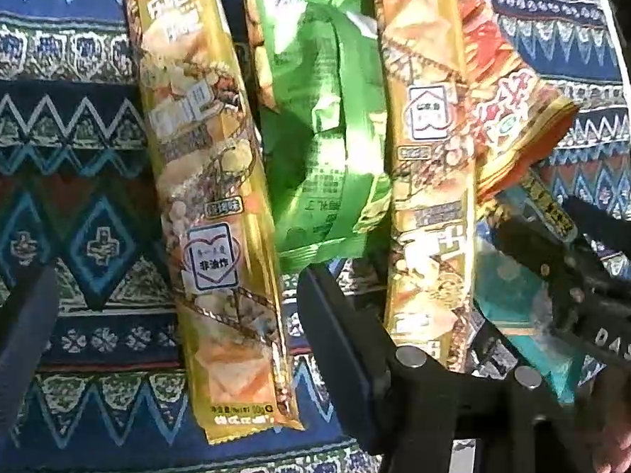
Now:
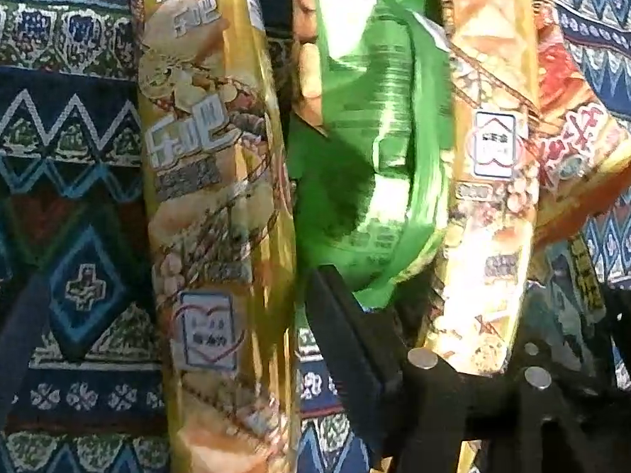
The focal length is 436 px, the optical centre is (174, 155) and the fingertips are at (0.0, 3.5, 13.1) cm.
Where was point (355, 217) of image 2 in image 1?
[305, 169]
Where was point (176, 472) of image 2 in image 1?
[193, 397]
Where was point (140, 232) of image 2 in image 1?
[145, 197]
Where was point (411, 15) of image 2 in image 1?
[343, 15]
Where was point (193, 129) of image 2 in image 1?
[188, 106]
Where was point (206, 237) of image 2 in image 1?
[204, 184]
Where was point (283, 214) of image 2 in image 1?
[258, 165]
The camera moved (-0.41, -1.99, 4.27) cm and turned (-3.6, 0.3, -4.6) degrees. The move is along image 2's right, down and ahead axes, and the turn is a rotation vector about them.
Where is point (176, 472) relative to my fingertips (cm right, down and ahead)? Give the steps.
Match in image 1: (193, 397)
Lens distortion: too large to triangulate
Depth by eye ≈ 11.6 cm
Right of the camera ≈ 0.0 cm
Down from the camera ≈ 10.5 cm
Offset = (right, down, depth) − fingertips = (0.0, 10.5, 11.6) − (0.0, 3.5, 13.1) = (0.0, 7.0, -1.5) cm
Between the fingers? no
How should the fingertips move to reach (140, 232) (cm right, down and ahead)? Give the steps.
Match in image 1: (145, 197)
Lens distortion: small
With the camera's turn undone = (145, 197) rotated by (3.6, -0.3, 4.6) degrees = (141, 167)
Parallax in y = 167 − 232 = -65 px
Pixels from centre = 167 − 155 = 12 px
Depth = (focal length × move down − pixels from centre × move ahead) ÷ parallax = (436 × (-1.99) − 12 × 4.27) ÷ (-65) = (-867.64 − 51.24) ÷ (-65) = -918.88 ÷ (-65) = 14.1 cm
Right of the camera = (x − centre x) × depth ÷ focal length = (140 − 174) × 14.1 ÷ 436 = -1.1 cm
Down from the camera = (y − centre y) × depth ÷ focal length = (232 − 155) × 14.1 ÷ 436 = 2.5 cm
Offset = (right, down, depth) − fingertips = (-1.1, 2.5, 14.1) − (0.0, 3.5, 13.1) = (-1.1, -1.0, 1.0) cm
Between the fingers? maybe
